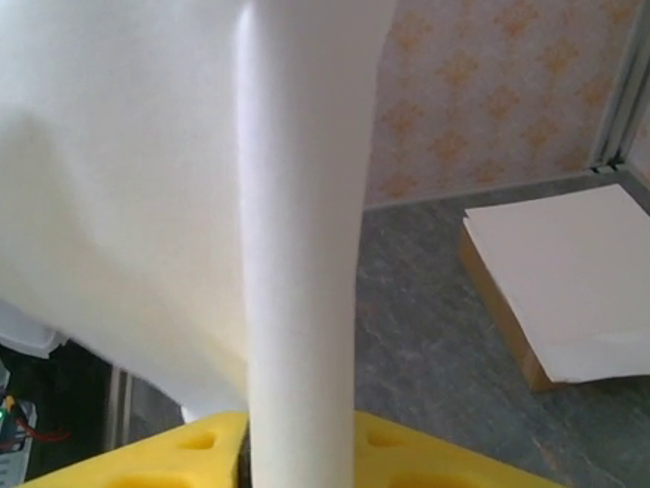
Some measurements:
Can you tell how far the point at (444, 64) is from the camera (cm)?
Approx. 77.0 cm.
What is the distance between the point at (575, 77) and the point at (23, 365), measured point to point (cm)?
Approx. 77.7 cm.
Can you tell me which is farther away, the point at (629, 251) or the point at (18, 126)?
The point at (629, 251).
